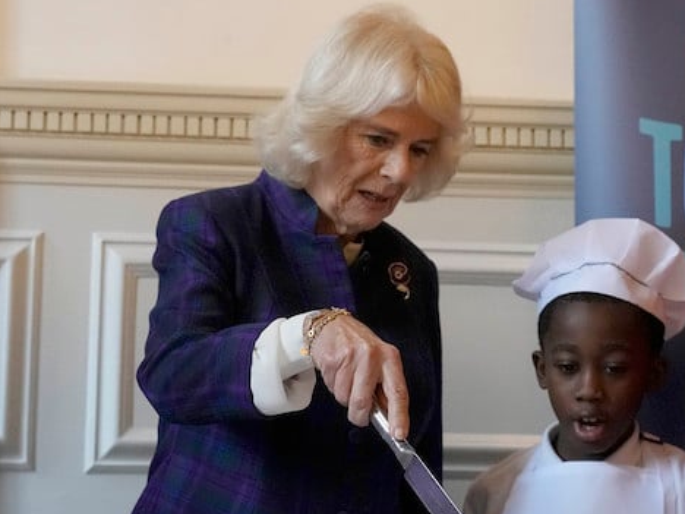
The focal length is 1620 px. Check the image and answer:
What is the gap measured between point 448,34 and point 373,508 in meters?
1.57

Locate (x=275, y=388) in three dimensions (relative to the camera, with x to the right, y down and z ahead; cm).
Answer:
(-9, 17, 209)

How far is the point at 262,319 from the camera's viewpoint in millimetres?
2357

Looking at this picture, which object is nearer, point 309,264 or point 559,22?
point 309,264

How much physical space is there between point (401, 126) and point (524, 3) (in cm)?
126

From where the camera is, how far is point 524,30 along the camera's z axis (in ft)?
12.0

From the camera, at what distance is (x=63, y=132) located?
11.2 ft

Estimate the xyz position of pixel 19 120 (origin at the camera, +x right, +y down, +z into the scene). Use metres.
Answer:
(-0.68, -0.29, 3.41)

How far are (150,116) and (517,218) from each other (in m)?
0.82

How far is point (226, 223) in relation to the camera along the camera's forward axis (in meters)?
2.41

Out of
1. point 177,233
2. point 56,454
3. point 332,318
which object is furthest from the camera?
point 56,454

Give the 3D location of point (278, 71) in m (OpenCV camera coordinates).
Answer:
(-0.14, -0.41, 3.58)

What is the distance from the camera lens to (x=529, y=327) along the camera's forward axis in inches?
138

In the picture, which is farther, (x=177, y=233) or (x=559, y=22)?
(x=559, y=22)

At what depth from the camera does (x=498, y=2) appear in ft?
12.0

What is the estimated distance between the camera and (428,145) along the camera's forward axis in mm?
2573

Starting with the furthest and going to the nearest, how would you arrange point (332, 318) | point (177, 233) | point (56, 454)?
point (56, 454) → point (177, 233) → point (332, 318)

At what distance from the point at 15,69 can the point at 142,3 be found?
0.31m

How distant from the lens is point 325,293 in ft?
7.99

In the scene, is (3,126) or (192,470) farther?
(3,126)

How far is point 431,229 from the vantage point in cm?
351

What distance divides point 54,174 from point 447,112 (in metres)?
1.18

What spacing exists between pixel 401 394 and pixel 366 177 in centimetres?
62
